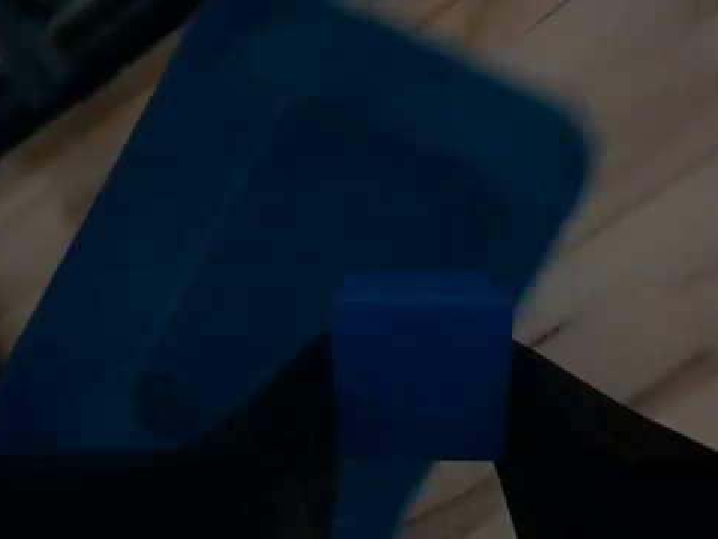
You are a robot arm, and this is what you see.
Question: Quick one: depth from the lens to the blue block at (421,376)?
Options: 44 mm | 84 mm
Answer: 84 mm

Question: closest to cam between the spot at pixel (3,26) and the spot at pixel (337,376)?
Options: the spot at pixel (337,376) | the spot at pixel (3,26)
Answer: the spot at pixel (337,376)

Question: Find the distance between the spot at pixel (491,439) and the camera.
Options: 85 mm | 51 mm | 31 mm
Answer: 85 mm

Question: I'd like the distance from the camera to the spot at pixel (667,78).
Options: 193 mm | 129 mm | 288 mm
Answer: 193 mm

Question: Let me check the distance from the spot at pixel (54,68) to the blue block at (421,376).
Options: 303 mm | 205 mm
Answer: 205 mm

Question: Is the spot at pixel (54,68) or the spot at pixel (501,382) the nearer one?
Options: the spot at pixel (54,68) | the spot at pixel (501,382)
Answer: the spot at pixel (501,382)

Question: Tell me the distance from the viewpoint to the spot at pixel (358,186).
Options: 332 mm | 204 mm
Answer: 204 mm

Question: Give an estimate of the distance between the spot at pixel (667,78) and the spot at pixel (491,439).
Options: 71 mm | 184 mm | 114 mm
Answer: 184 mm

